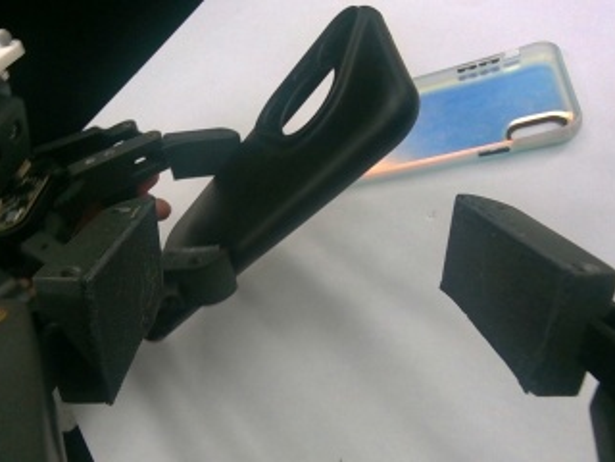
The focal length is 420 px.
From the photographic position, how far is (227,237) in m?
0.160

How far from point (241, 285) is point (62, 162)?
131 mm

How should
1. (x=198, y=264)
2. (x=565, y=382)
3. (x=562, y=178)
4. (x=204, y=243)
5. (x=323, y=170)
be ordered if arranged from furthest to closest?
(x=562, y=178) → (x=204, y=243) → (x=198, y=264) → (x=323, y=170) → (x=565, y=382)

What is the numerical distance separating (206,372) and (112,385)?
0.193 metres

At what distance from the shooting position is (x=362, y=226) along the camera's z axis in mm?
260

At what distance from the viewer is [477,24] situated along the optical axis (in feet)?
0.987

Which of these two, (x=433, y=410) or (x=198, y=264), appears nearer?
(x=198, y=264)

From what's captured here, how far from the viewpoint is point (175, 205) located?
0.340 metres

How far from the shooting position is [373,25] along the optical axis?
0.140 m

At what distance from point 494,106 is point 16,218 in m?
0.261

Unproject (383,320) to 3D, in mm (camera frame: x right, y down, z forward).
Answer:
(40, 48, 226)

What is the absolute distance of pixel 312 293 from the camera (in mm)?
251

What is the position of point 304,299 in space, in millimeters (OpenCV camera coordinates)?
(-2, 41, 251)

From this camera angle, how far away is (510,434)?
181mm

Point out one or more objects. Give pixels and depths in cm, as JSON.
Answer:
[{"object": "blue phone", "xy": [485, 101], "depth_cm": 26.6}]

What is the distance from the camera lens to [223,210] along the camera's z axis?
177 millimetres

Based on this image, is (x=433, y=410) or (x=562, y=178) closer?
(x=433, y=410)
